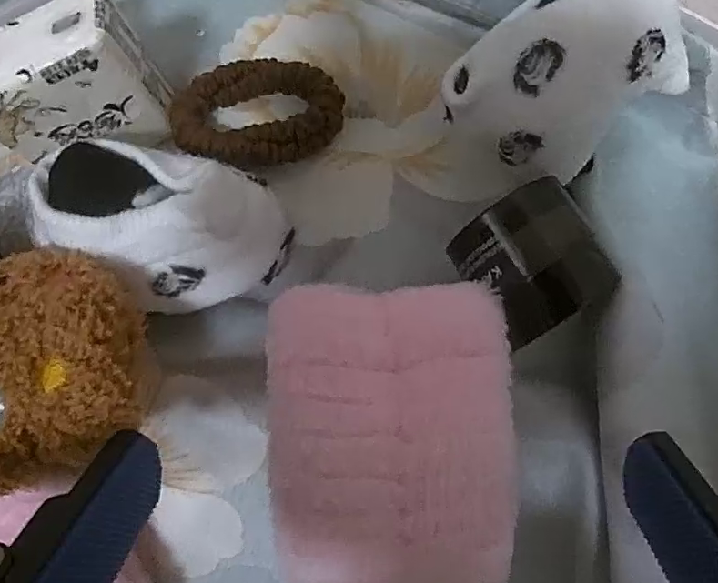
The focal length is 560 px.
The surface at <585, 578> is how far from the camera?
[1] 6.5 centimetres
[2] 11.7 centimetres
[2] 11.7 centimetres
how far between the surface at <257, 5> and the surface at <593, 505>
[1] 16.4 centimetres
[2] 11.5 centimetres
[1] 16.4 centimetres
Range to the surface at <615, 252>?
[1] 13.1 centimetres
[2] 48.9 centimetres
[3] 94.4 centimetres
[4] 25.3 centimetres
[1] 13.1 centimetres
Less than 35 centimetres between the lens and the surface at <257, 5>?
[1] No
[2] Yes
[2] Yes
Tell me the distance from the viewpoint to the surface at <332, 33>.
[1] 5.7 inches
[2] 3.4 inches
[1] 5.7 inches
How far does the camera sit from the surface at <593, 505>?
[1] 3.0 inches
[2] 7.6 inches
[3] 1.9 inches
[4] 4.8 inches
[4] 4.8 inches
